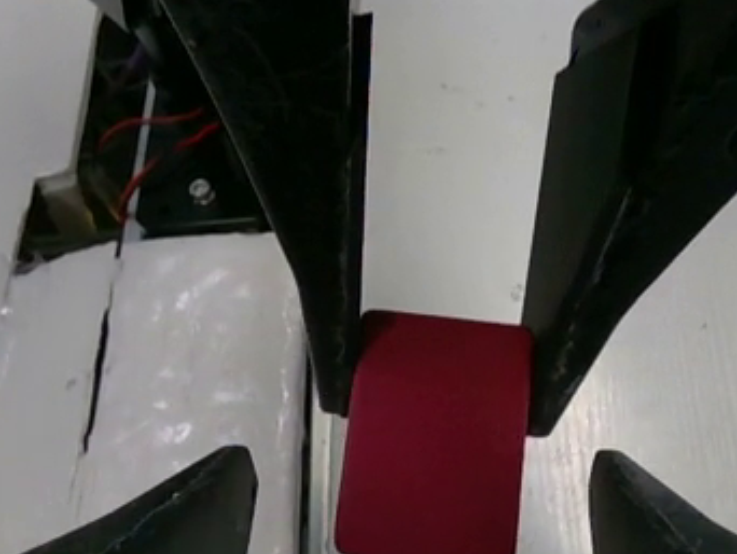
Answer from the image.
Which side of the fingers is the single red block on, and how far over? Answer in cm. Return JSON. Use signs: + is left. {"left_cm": -0.3}
